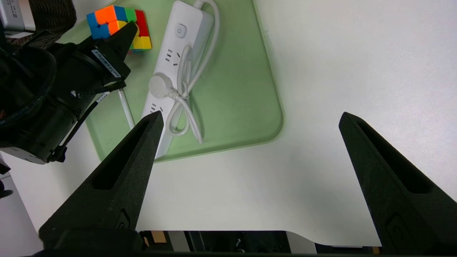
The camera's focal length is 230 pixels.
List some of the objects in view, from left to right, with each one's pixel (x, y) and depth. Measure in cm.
- white stick: [122, 98]; 40.9 cm
- white power strip: [187, 24]; 29.8 cm
- green tray: [235, 102]; 33.1 cm

